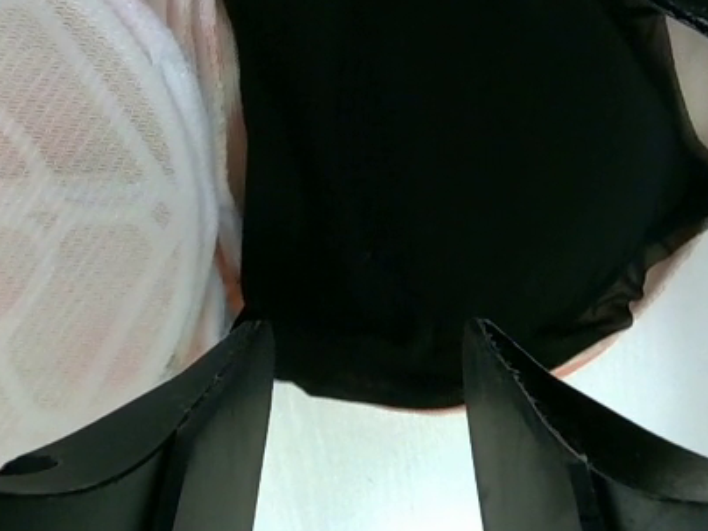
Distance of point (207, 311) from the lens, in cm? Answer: It's roughly 17.9cm from the lens.
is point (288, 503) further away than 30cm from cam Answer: no
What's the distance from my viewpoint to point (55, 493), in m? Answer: Its depth is about 0.052m.
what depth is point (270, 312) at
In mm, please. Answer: Estimated at 190mm.
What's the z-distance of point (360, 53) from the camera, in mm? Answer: That's 183mm.
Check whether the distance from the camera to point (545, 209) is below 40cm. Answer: yes
